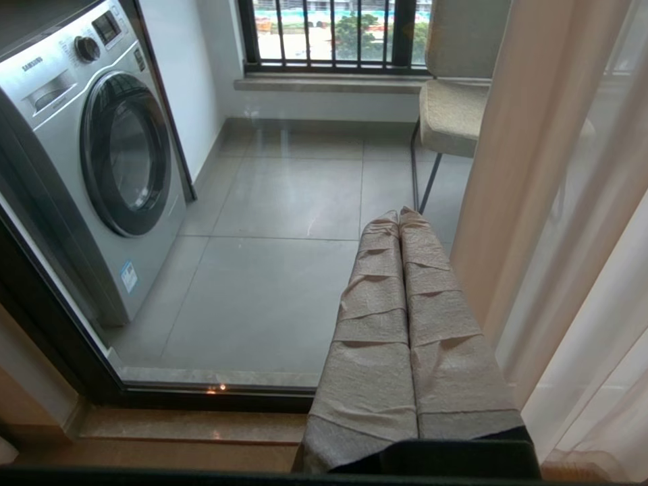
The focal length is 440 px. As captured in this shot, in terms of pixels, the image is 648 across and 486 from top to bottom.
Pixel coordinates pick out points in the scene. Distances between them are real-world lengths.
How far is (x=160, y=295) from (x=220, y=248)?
25.5 centimetres

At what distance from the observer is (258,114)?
200.5cm

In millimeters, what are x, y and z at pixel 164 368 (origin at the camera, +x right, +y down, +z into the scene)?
(-452, 361, 1287)

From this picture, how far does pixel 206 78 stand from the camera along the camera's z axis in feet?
5.915

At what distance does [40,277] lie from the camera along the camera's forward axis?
85.5 cm

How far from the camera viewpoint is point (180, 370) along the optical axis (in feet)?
4.218

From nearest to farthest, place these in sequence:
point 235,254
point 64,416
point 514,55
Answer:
point 514,55 < point 64,416 < point 235,254

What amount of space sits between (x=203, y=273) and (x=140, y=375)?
390mm

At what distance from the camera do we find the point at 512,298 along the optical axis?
59.7 centimetres

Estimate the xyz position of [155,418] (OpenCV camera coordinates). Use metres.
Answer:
(-0.433, 0.456, 1.167)

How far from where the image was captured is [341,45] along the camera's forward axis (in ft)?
5.920

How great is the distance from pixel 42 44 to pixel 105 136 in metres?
0.226

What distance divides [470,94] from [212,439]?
132.9cm

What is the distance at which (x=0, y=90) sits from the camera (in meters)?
0.864

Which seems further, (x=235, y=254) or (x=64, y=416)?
(x=235, y=254)

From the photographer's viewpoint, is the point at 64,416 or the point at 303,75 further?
the point at 303,75

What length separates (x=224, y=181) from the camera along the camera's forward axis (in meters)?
1.821

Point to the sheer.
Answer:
[636,236]
